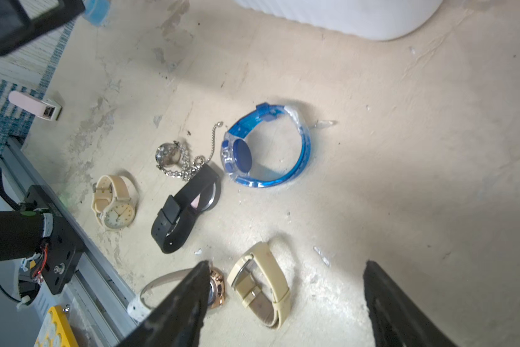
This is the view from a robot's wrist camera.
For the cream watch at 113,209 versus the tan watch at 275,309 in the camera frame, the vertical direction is up.
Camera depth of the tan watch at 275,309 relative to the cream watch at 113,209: closer.
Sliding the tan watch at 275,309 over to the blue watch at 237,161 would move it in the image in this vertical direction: up.
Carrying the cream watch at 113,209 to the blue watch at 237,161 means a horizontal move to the right in the frame.
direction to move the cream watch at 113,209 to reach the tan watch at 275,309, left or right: right
